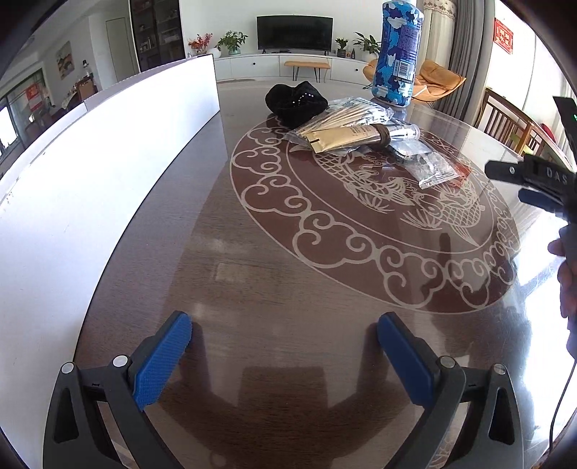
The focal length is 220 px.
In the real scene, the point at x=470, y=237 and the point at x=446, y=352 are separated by 4.5 inches, point to point.
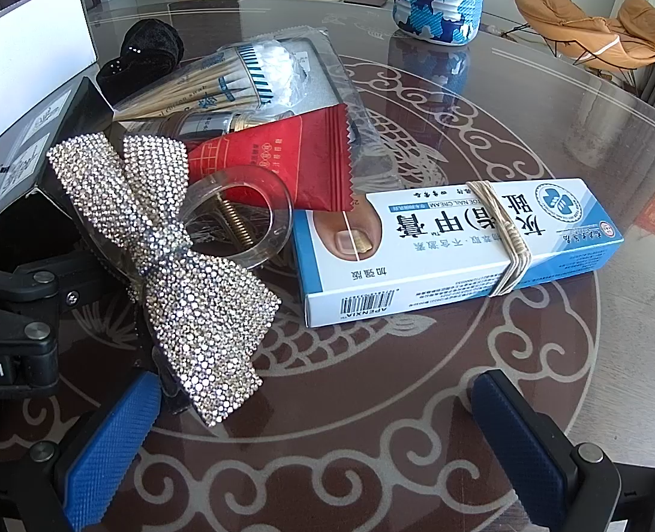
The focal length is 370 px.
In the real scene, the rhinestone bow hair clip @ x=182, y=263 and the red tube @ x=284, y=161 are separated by 2.2 inches, point to point.
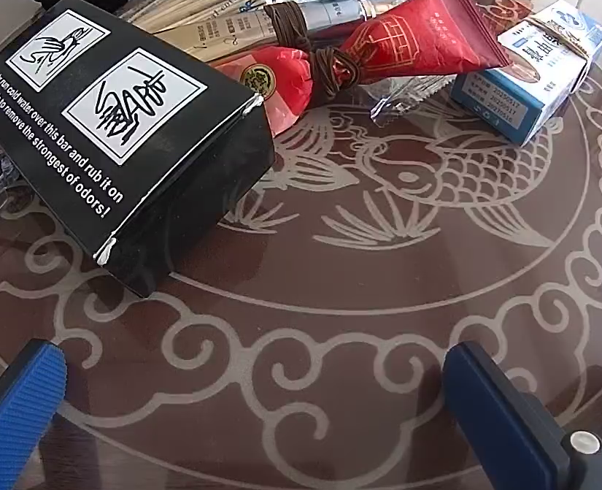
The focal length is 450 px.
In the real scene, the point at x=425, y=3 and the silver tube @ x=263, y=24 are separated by 2.6 inches, point to point.
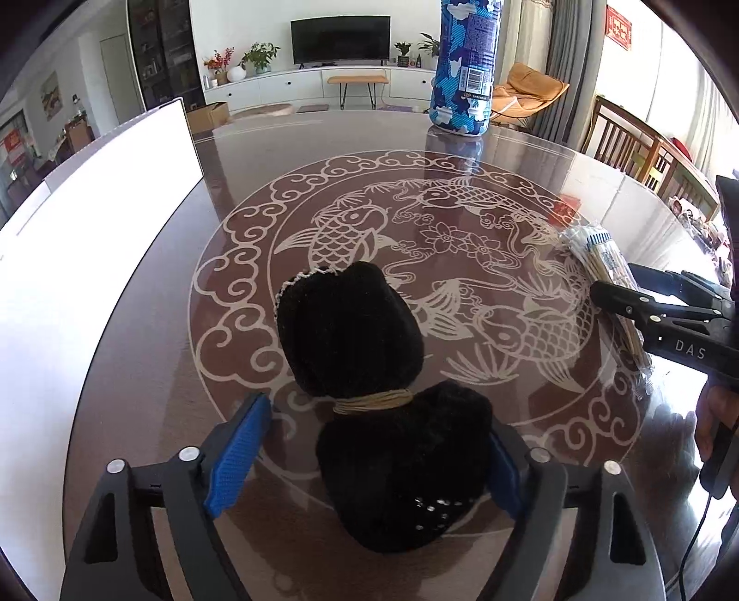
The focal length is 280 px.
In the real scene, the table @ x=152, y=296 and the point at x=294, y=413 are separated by 5.3 inches, point to point.
